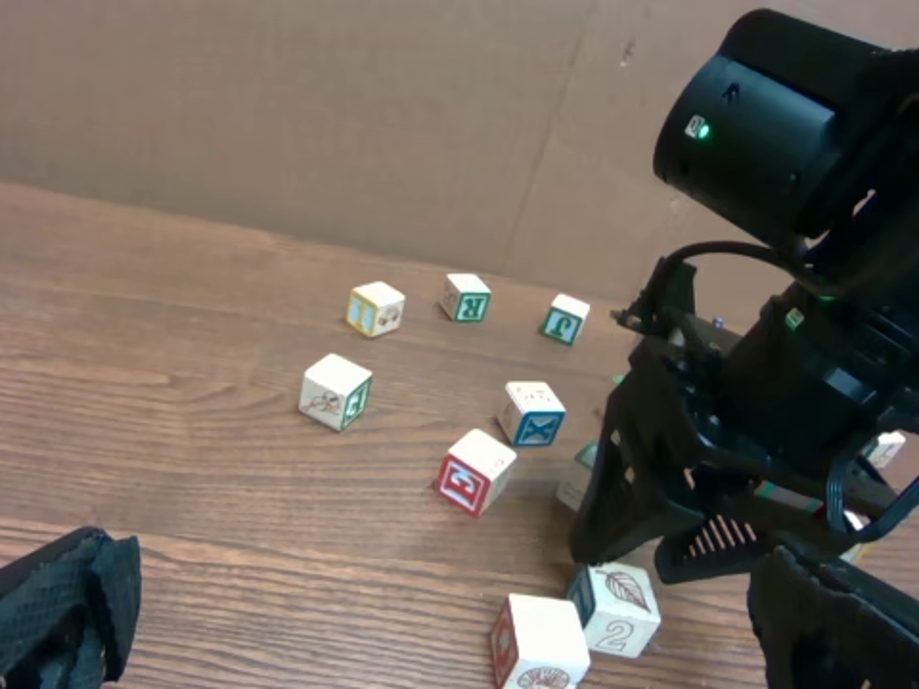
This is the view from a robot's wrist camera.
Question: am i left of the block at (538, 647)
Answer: yes

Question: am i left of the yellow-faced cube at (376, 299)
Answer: no

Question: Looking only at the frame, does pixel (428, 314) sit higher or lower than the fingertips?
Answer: higher

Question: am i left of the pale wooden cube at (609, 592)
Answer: yes

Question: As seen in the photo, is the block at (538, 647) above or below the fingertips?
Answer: below

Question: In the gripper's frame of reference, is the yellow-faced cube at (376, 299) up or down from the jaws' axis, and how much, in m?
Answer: 0.099 m down

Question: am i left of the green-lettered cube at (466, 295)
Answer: yes

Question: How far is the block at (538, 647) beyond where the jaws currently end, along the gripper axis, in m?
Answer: approx. 0.096 m

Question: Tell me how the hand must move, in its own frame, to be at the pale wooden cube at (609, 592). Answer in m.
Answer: 0.083 m right, 0.147 m down, 0.128 m forward

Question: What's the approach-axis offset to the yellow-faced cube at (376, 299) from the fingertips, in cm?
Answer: approx. 35.9 cm

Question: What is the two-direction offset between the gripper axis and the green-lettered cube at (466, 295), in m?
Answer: 0.035 m right, 0.116 m down

